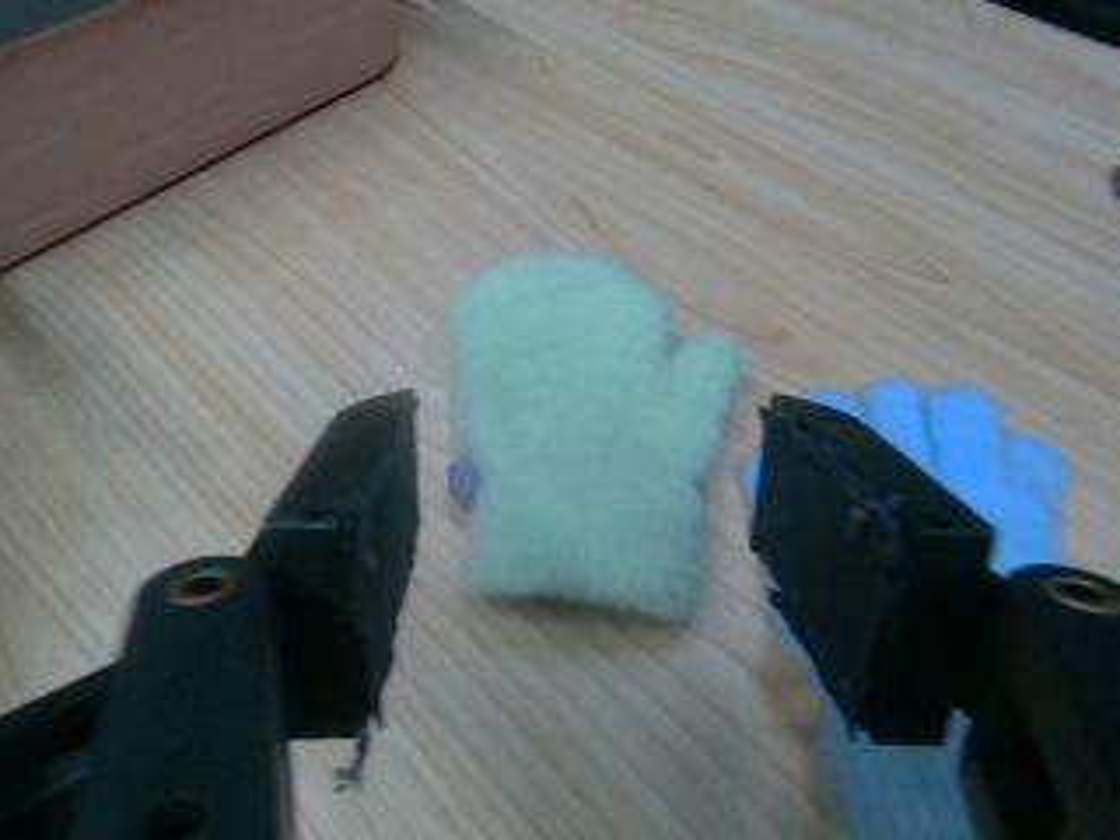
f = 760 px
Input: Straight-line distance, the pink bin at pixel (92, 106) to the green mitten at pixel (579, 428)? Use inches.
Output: Around 7.9 inches, point to point.
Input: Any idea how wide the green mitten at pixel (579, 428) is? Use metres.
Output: Roughly 0.072 metres.
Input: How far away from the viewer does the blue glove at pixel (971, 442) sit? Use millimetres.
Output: Around 214 millimetres.
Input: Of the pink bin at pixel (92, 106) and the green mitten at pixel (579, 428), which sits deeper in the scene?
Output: I think the pink bin.
